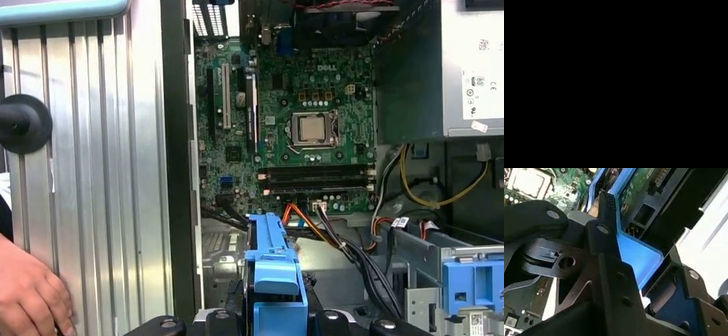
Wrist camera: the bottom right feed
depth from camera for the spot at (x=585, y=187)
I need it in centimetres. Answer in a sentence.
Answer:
The z-distance from the camera to the spot at (x=585, y=187) is 42.5 cm.
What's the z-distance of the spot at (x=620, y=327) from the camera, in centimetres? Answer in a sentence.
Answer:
The spot at (x=620, y=327) appears at a camera distance of 7.3 cm.
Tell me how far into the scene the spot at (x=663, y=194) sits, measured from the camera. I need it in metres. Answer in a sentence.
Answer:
The spot at (x=663, y=194) has a depth from the camera of 0.127 m.
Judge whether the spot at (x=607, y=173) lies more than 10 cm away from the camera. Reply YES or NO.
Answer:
YES
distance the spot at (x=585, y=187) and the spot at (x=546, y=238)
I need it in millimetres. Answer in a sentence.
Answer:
The distance separating the spot at (x=585, y=187) and the spot at (x=546, y=238) is roughly 337 mm.
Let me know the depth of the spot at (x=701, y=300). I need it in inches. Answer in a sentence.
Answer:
The distance between the lens and the spot at (x=701, y=300) is 4.1 in.
